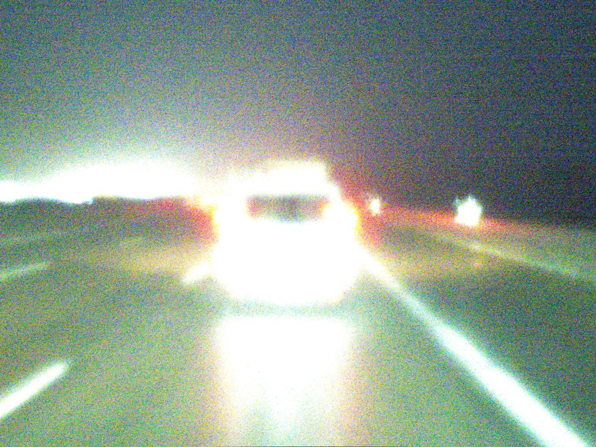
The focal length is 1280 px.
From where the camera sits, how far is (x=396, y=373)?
11.7 meters

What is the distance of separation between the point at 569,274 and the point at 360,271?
10.6 meters

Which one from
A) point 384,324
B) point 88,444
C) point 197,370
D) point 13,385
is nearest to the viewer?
point 88,444

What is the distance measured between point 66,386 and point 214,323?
4959 millimetres

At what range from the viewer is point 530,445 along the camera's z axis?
8.28m

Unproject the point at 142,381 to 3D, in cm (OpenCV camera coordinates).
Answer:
(-131, 133, 1080)

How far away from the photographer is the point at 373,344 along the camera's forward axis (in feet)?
44.6

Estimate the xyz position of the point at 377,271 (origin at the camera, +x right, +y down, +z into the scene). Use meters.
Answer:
(0.99, 0.59, 15.75)

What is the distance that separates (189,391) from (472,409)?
2.35 metres

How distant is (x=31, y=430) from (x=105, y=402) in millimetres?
1267

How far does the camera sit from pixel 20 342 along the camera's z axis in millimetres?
13661

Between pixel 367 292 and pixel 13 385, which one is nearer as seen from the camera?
pixel 13 385

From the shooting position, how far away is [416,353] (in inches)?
513

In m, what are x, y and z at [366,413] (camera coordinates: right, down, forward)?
(0.51, 1.40, 9.52)

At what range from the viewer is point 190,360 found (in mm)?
12244

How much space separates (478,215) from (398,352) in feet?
84.0

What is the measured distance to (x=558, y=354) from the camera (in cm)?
1295

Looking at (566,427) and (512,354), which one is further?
(512,354)

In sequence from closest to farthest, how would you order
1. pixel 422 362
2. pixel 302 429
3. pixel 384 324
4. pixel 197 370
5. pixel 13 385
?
pixel 302 429, pixel 13 385, pixel 197 370, pixel 422 362, pixel 384 324

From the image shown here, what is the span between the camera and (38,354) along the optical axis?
1240cm

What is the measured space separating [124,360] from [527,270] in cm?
1774

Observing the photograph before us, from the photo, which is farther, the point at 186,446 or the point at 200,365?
the point at 200,365

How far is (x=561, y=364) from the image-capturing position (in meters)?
12.6
